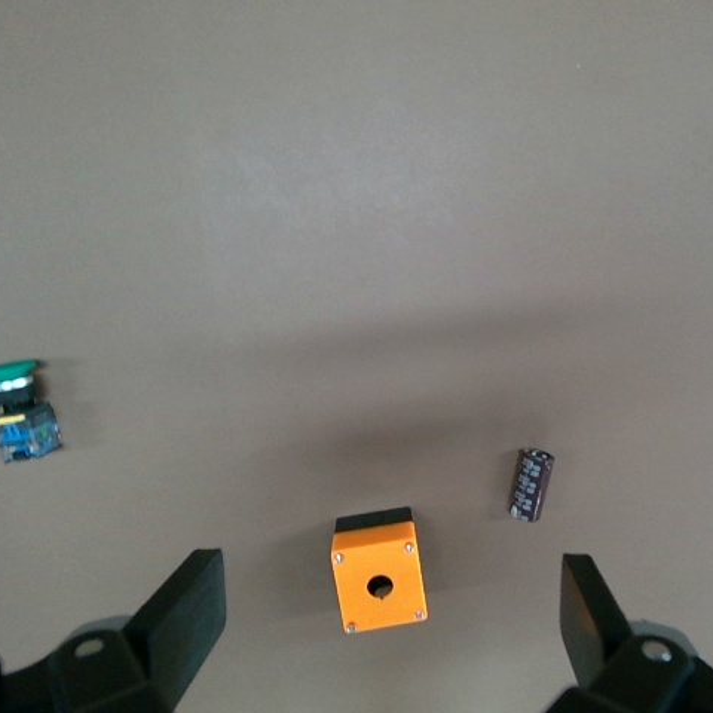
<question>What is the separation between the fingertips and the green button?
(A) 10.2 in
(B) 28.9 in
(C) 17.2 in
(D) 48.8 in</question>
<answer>C</answer>
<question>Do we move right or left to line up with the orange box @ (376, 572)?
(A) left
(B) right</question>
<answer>A</answer>
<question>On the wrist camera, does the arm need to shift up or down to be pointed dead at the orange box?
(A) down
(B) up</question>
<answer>A</answer>
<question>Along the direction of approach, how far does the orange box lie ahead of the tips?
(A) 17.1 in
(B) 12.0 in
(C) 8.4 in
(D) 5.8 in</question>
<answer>B</answer>
